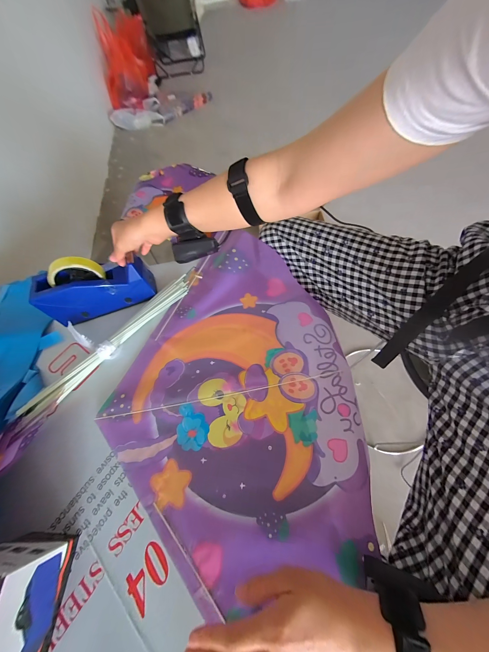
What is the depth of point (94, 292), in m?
0.42
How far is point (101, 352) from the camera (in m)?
0.43
